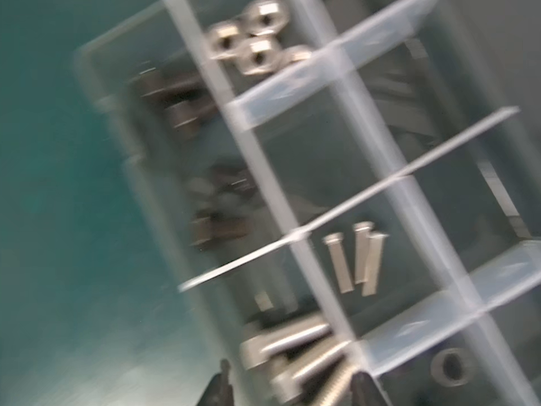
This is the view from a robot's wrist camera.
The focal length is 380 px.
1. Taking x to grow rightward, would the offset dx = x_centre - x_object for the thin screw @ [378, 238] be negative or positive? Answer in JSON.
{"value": "negative"}
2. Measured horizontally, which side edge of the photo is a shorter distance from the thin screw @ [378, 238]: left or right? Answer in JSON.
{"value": "right"}
